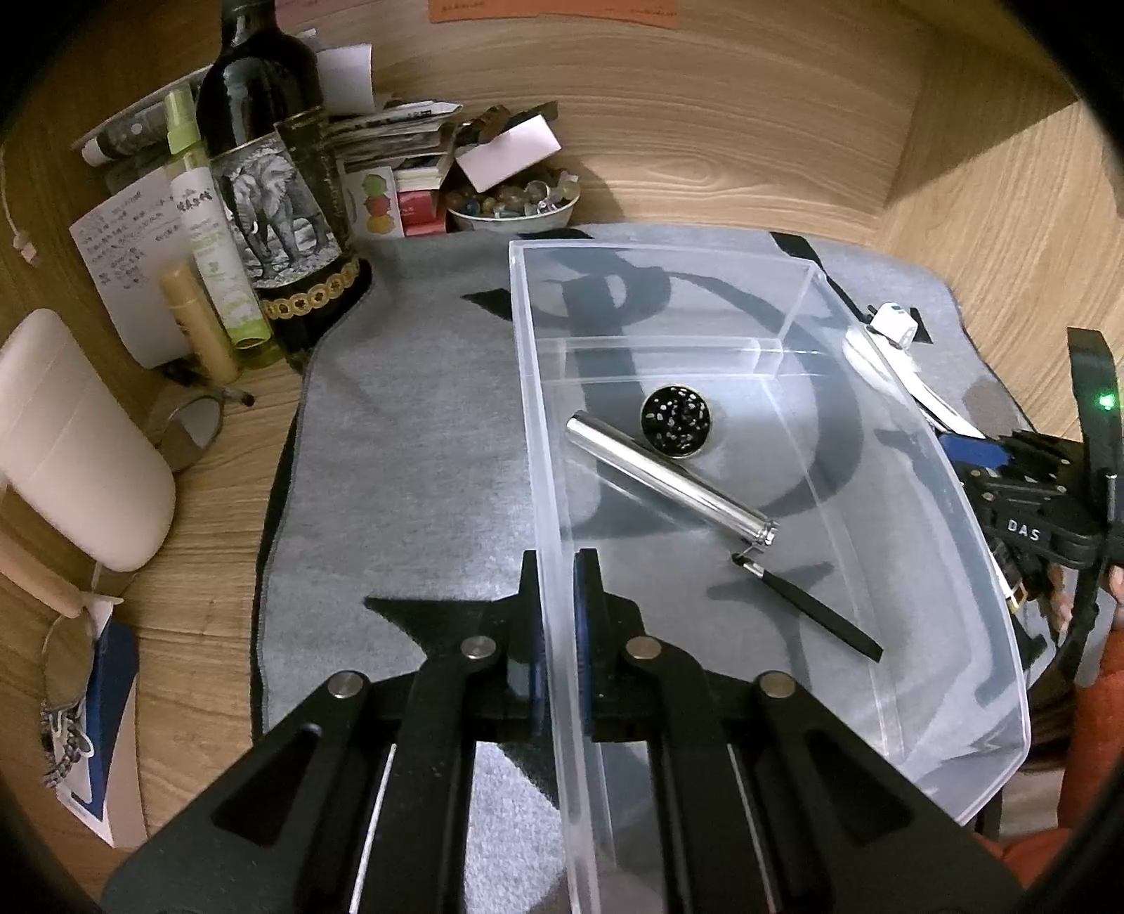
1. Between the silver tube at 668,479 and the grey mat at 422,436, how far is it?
Approximately 11.9 cm.
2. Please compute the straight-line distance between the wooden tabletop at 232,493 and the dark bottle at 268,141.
Approximately 19.0 cm.
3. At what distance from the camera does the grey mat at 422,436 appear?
Approximately 20.7 cm.
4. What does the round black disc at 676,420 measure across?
Approximately 3.3 cm.
